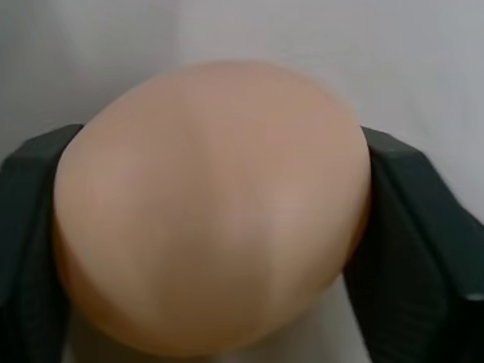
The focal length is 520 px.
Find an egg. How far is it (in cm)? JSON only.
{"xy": [213, 191], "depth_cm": 6.5}
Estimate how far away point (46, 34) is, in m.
0.126
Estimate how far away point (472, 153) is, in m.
0.115
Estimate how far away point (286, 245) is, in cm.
6.5
